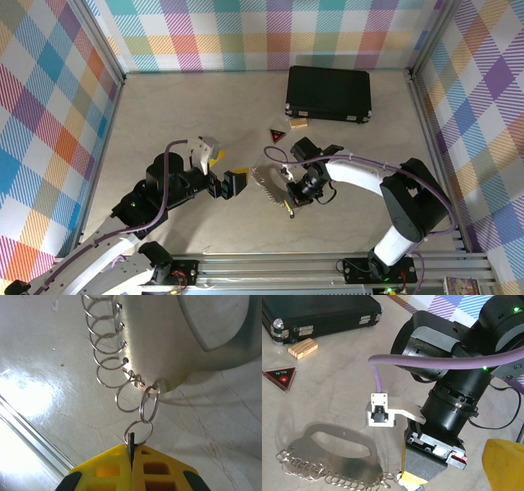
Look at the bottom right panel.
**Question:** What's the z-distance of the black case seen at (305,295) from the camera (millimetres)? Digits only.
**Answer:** 519

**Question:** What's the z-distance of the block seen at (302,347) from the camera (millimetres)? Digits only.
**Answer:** 474

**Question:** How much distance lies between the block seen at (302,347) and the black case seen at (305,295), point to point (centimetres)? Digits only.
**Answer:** 13.6

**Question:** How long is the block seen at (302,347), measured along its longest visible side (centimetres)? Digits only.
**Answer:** 6.1

